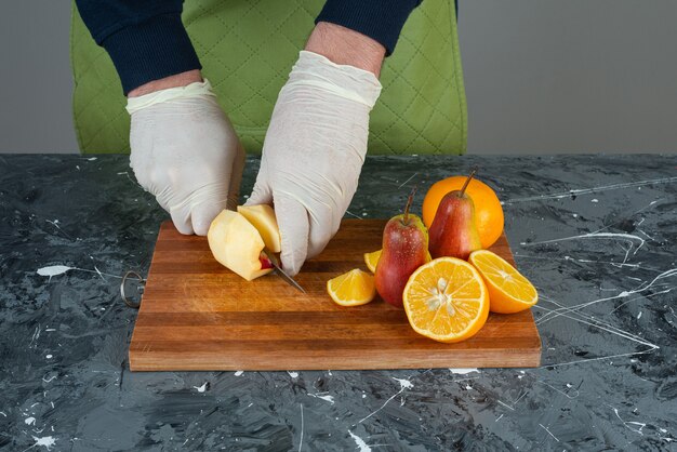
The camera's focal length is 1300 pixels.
Q: Camera distance of the white latex glove at pixel <314, 153> in centimetres? Round it. Leave out the unit.
A: 119
Q: What does the pear at pixel <400, 254> measure across in centimetres? Round it. Leave out the unit.
A: 4
Q: Jaw opening for the orange slice at pixel <447, 300> in centimetres? Round it. Leave out the unit.
A: 7
Q: How wide is the sweater cuff at pixel <151, 51> from the gripper's point of view in centimetres? Round it. Leave out the unit.
A: 8
Q: Quick one: depth of the sweater cuff at pixel <151, 51> in centimetres? Round it. Leave out the unit.
A: 126
Q: What width must the gripper clear to close on the white latex glove at pixel <314, 153> in centimetres? Round it. Leave out the unit.
A: 9
